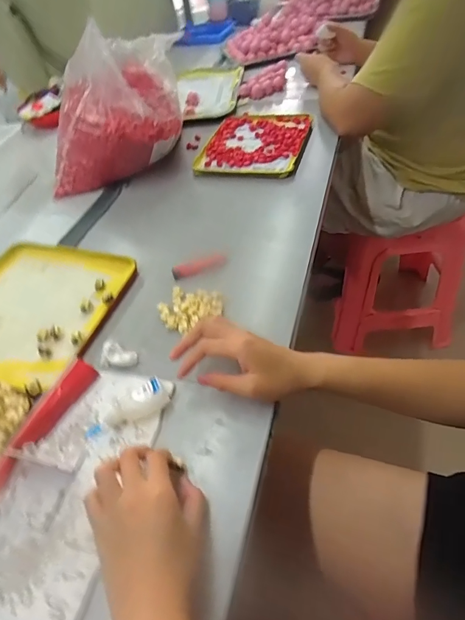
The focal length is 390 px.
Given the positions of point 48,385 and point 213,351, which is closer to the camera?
point 213,351

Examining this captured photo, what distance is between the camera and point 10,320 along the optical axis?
0.559 metres

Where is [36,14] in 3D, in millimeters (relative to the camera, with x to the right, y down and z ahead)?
(-467, -705, 941)

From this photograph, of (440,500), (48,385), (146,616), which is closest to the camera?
(146,616)

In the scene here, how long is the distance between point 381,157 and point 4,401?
0.901m

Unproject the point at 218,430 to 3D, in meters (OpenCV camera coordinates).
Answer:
(-0.015, 0.124, 0.407)

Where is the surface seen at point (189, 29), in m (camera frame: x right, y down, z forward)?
(-0.152, -0.991, 1.395)

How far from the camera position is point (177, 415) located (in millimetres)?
421

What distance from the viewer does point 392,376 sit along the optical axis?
1.341ft

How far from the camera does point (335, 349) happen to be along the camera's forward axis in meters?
1.267

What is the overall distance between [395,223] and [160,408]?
76.1cm

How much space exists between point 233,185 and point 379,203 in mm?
393

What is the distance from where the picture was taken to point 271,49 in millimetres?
1102

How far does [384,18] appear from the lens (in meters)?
1.347

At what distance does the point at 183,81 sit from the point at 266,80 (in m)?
0.301

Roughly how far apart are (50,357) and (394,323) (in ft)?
3.332

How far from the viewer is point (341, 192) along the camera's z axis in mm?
917

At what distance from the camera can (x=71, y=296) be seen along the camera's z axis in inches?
22.48

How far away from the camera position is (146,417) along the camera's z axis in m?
0.416

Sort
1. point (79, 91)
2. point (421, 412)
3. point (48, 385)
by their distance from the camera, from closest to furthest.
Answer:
point (421, 412) < point (48, 385) < point (79, 91)

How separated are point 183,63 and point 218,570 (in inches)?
56.80

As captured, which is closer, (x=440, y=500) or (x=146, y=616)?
(x=146, y=616)
